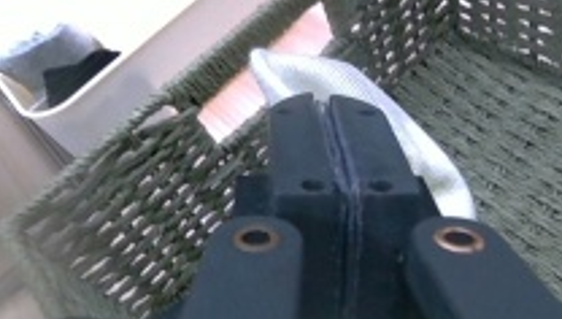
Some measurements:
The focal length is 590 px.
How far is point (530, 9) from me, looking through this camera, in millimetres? 299 mm
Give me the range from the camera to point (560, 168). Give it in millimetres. 285 mm
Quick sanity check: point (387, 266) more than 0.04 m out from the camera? yes
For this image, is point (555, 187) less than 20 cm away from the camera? no
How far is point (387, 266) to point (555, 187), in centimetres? 23.0 cm
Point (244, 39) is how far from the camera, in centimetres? 24.6 cm
